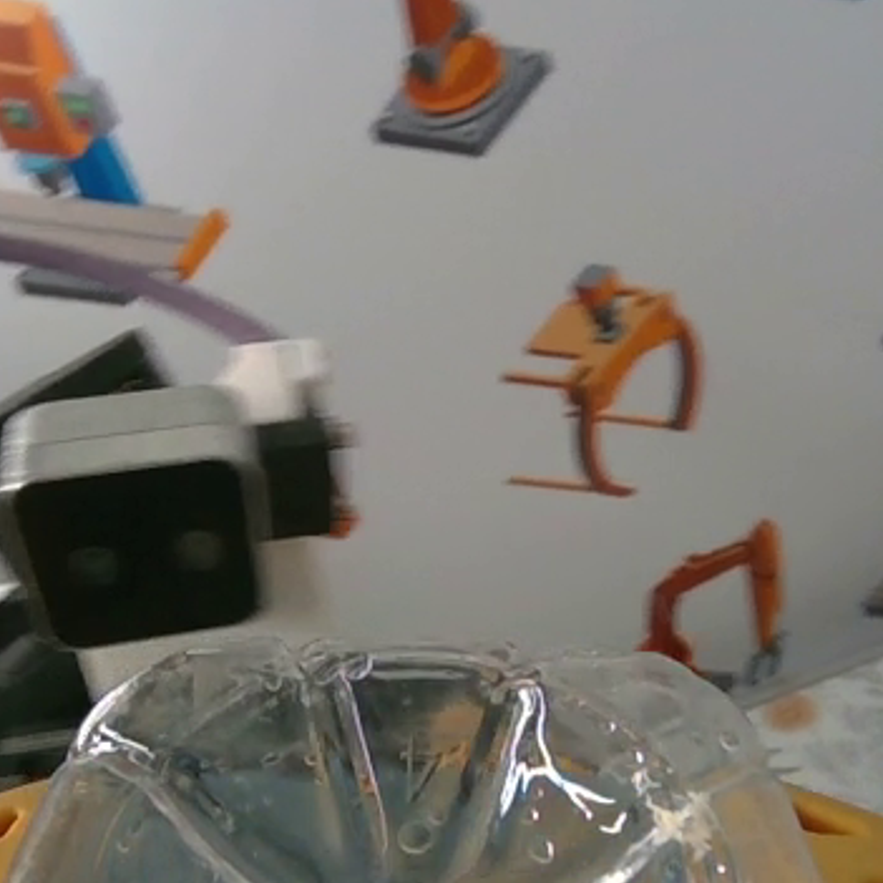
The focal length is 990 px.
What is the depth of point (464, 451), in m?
0.757
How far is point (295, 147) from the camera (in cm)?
65.9
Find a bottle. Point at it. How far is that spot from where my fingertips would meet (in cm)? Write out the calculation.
Where the fingertips would meet: at (398, 829), depth ≈ 9.4 cm
Bottle: at (330, 859), depth ≈ 7.2 cm
Forward = object depth - fingertip depth = 7.2 - 9.4 = -2.2 cm
Right of the fingertips ≈ -0.5 cm
Down from the fingertips ≈ -0.6 cm
Total distance = √(forward² + right² + down²) = √((-2.2)² + (-0.5)² + (-0.6)²) = 2.3 cm
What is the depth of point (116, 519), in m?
0.164
